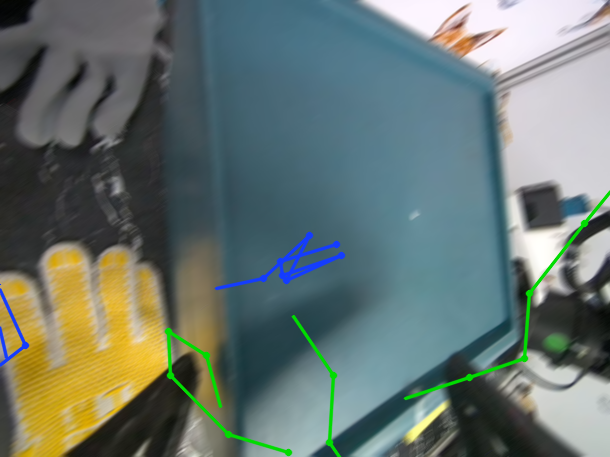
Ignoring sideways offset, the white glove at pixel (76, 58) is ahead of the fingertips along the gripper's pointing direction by 184 mm.
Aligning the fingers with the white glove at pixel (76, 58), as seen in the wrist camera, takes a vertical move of 106 mm up.
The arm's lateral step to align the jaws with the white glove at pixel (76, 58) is 204 mm left.
